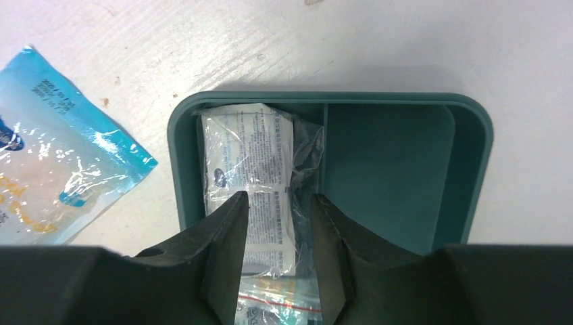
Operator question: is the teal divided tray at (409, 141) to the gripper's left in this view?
no
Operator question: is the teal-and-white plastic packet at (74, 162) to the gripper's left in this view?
yes
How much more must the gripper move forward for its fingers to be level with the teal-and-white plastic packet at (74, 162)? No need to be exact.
3 centimeters
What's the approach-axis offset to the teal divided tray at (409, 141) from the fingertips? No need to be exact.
3 centimeters
